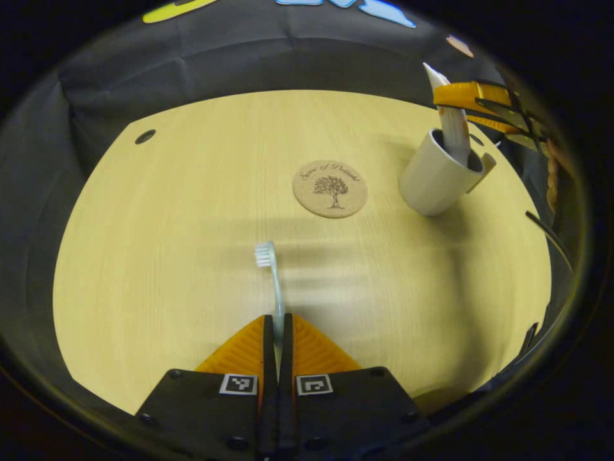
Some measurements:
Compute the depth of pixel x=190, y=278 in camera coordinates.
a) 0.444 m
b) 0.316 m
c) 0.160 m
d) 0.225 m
c
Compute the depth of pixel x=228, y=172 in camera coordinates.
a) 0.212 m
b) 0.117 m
a
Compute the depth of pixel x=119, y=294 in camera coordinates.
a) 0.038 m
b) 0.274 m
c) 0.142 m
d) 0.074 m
c
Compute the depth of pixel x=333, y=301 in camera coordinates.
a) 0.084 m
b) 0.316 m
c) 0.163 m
c
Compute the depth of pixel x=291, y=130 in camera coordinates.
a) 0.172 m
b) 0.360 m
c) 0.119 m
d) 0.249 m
d
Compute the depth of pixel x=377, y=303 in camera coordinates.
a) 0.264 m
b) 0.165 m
b
